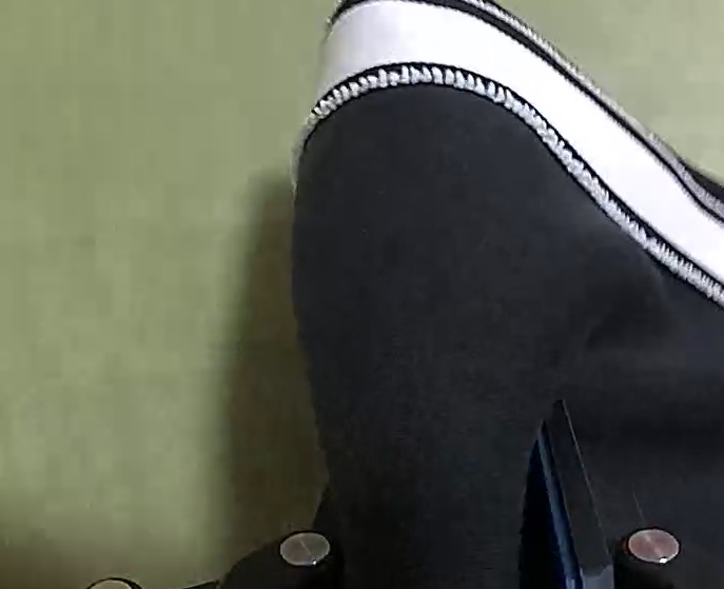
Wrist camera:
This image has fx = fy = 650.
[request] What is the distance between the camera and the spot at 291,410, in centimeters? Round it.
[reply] 20 cm from the camera.
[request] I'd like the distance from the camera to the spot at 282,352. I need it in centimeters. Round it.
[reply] 21 cm or so.
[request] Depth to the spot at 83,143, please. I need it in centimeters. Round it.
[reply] 22 cm.
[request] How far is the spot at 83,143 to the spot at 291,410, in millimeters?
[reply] I get 124 mm.
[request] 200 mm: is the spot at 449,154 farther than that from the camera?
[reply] No
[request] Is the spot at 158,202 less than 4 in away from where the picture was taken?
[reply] No
